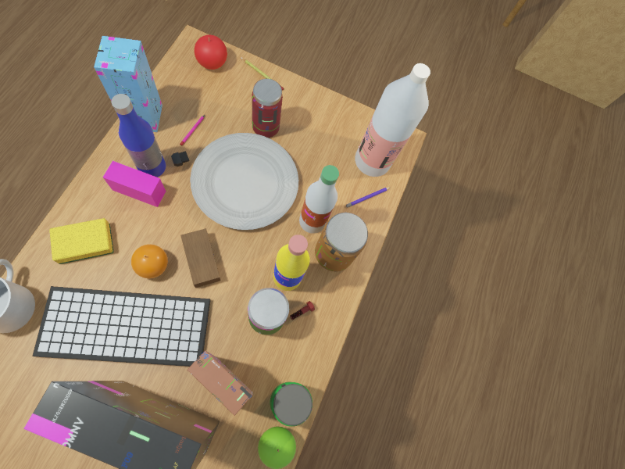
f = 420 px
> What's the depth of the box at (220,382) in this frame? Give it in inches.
25.1 inches
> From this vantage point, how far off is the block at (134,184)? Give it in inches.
33.3 inches
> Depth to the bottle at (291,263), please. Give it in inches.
28.5 inches
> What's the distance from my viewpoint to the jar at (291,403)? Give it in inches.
28.2 inches
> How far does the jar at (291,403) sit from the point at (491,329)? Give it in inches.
42.5 inches
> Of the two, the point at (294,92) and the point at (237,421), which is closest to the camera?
the point at (237,421)
